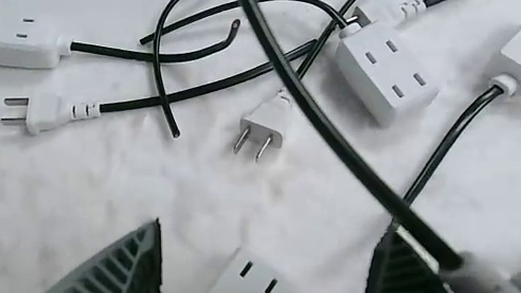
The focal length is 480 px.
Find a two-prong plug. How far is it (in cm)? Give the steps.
Location: (265, 125)
Edge pixels: (244, 117), (286, 130)
Apparent size = sqrt((286 - 244)**2 + (130 - 117)**2) = 44 px
Real size ~ 2.2 cm
Distance = focal length * real size / apparent size = 480 * 2.2 / 44 = 24.0 cm
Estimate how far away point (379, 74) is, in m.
0.230
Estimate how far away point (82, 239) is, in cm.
22.9
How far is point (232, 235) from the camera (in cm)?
22.1
